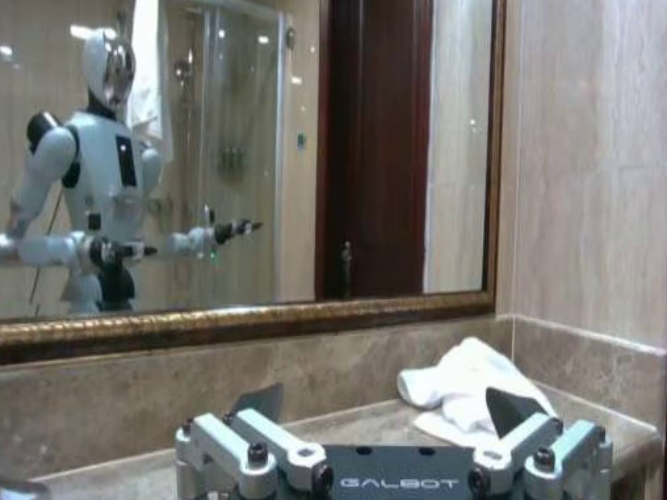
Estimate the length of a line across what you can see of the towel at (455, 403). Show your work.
Physical size: about 23.9 cm
Edges: (414, 425), (519, 372)
Size in pixels = sqrt((519 - 414)^2 + (425 - 372)^2) = 118 px
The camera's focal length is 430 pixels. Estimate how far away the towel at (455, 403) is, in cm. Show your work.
Depth = focal length * physical size / size in pixels = 430 * 23.9 / 118 = 87.1 cm
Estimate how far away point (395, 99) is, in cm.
159.7
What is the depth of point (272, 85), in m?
2.41
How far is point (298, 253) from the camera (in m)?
2.16
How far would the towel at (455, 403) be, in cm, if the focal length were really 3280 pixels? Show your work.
Depth = focal length * physical size / size in pixels = 3280 * 23.9 / 118 = 664.3 cm
